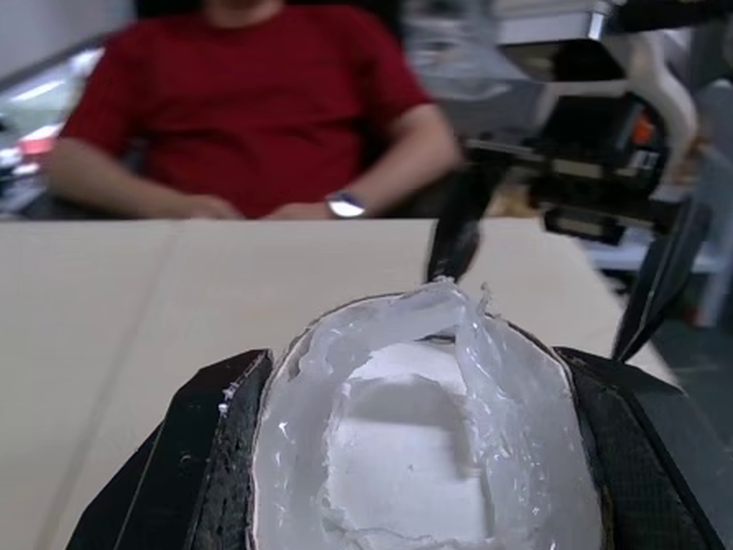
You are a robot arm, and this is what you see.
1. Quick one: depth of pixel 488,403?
8.7 cm
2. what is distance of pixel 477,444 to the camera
8.3 cm
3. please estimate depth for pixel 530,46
23.6 cm
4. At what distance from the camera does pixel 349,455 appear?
8.1 cm
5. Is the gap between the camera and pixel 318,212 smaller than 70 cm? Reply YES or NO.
NO
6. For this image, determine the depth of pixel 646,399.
7.5 cm
